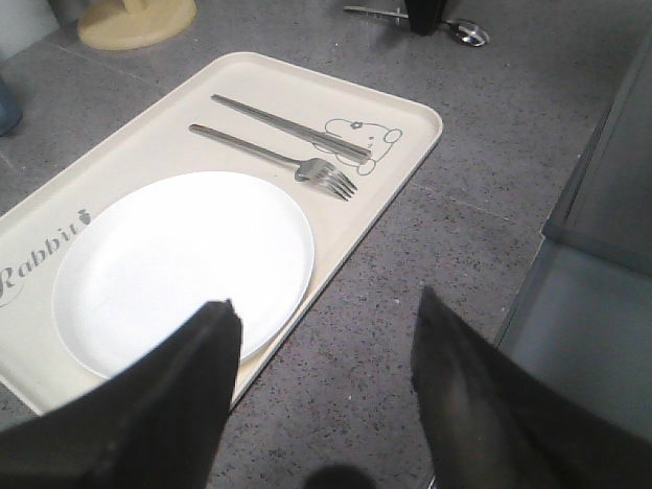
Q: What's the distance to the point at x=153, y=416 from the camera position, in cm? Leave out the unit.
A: 7.6
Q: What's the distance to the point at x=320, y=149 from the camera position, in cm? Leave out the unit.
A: 45.8
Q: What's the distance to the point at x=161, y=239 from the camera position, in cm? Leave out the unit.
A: 40.2
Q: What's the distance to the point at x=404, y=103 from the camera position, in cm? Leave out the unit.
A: 47.6
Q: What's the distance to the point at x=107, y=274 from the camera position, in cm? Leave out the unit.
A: 38.4
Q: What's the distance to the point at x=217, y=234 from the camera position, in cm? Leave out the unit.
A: 40.0
